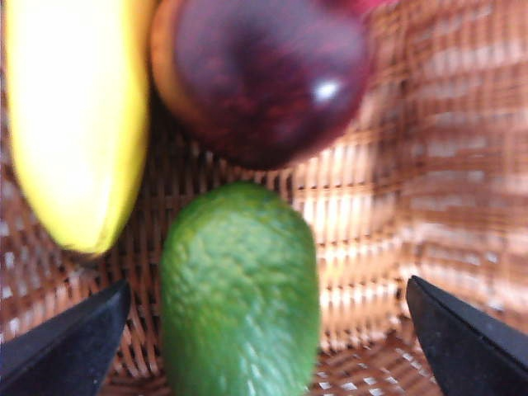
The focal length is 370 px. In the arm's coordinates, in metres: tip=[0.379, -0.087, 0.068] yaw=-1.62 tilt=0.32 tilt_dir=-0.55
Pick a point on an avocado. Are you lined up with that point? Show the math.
Avocado: pixel (238, 297)
Going straight down, the gripper lands at: (273, 288)
Offset right in the image: about -0.013 m
Offset up in the image: about 0.004 m
Image right, in the arm's axes = (cos(yaw), sin(yaw)) = (cos(-1.62), sin(-1.62)) = (-0.049, -0.999)
Image up, in the arm's axes = (-sin(yaw), cos(yaw)) = (0.999, -0.049)
Move = offset right * image right + offset up * image up = -0.013 * (-0.049, -0.999) + 0.004 * (0.999, -0.049) = (0.005, 0.013) m
Goal = tip + move = (0.379, -0.087) + (0.005, 0.013) = (0.384, -0.074) m
Distance to move = sqrt(0.005^2 + 0.013^2) = 0.014 m
Lined up (within 0.02 m)? 0.014 < 0.02, so yes
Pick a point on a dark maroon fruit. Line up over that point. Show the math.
Dark maroon fruit: pixel (264, 73)
Going straight down, the gripper lands at: (273, 288)
Offset right in the image: about -0.007 m
Offset up in the image: about 0.063 m
Image right, in the arm's axes = (cos(yaw), sin(yaw)) = (cos(-1.62), sin(-1.62)) = (-0.049, -0.999)
Image up, in the arm's axes = (-sin(yaw), cos(yaw)) = (0.999, -0.049)
Move = offset right * image right + offset up * image up = -0.007 * (-0.049, -0.999) + 0.063 * (0.999, -0.049) = (0.063, 0.004) m
Goal = tip + move = (0.379, -0.087) + (0.063, 0.004) = (0.442, -0.083) m
Distance to move = sqrt(0.063^2 + 0.004^2) = 0.063 m
Lined up before moving (within 0.02 m)? 0.063 >= 0.02, so no
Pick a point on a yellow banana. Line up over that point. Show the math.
Yellow banana: pixel (78, 124)
Going straight down, the gripper lands at: (273, 288)
Offset right in the image: about -0.057 m
Offset up in the image: about 0.052 m
Image right, in the arm's axes = (cos(yaw), sin(yaw)) = (cos(-1.62), sin(-1.62)) = (-0.049, -0.999)
Image up, in the arm's axes = (-sin(yaw), cos(yaw)) = (0.999, -0.049)
Move = offset right * image right + offset up * image up = -0.057 * (-0.049, -0.999) + 0.052 * (0.999, -0.049) = (0.055, 0.054) m
Goal = tip + move = (0.379, -0.087) + (0.055, 0.054) = (0.434, -0.033) m
Distance to move = sqrt(0.055^2 + 0.054^2) = 0.077 m
Lined up before moving (within 0.02 m)? 0.077 >= 0.02, so no
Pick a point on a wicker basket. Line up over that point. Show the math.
Wicker basket: pixel (428, 165)
Going straight down, the gripper lands at: (273, 288)
Offset right in the image: about 0.066 m
Offset up in the image: about 0.040 m
Image right, in the arm's axes = (cos(yaw), sin(yaw)) = (cos(-1.62), sin(-1.62)) = (-0.049, -0.999)
Image up, in the arm's axes = (-sin(yaw), cos(yaw)) = (0.999, -0.049)
Move = offset right * image right + offset up * image up = 0.066 * (-0.049, -0.999) + 0.040 * (0.999, -0.049) = (0.037, -0.068) m
Goal = tip + move = (0.379, -0.087) + (0.037, -0.068) = (0.416, -0.155) m
Distance to move = sqrt(0.037^2 + (-0.068)^2) = 0.077 m
Lined up before moving (within 0.02 m)? 0.077 >= 0.02, so no
